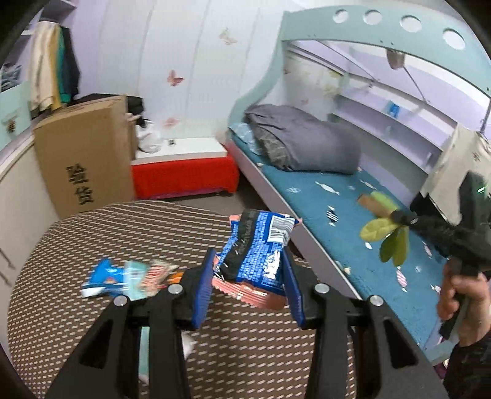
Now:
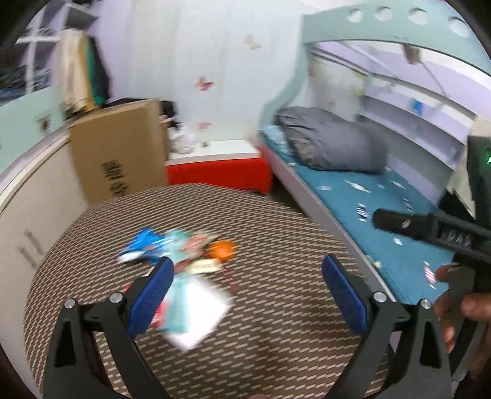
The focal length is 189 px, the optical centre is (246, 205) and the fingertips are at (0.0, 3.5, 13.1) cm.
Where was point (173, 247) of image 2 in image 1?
[133, 282]
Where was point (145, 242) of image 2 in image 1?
[105, 275]
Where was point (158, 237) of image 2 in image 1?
[117, 269]
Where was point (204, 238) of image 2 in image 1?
[164, 270]
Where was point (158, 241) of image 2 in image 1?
[118, 273]
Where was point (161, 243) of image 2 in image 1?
[121, 276]
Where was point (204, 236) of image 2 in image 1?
[163, 268]
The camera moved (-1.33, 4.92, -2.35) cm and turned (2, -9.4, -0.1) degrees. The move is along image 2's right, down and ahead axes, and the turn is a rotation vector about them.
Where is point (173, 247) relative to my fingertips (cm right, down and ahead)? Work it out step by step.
Match in image 1: (133, 282)
Lens distortion: too large to triangulate
Depth ≈ 24.5 cm
Right of the camera ≈ -10.2 cm
Down from the camera ≈ 5.9 cm
Offset = (right, down, depth) - fingertips = (-10.2, 5.9, 24.5) - (0.0, 3.5, 13.1) = (-10.2, 2.4, 11.4) cm
Between the fingers? no
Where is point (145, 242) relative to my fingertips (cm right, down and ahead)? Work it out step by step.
Match in image 1: (105, 275)
Lens distortion: too large to triangulate
Depth ≈ 24.5 cm
Right of the camera ≈ -14.7 cm
Down from the camera ≈ 5.5 cm
Offset = (right, down, depth) - fingertips = (-14.7, 5.5, 24.5) - (0.0, 3.5, 13.1) = (-14.7, 2.0, 11.4) cm
Between the fingers? no
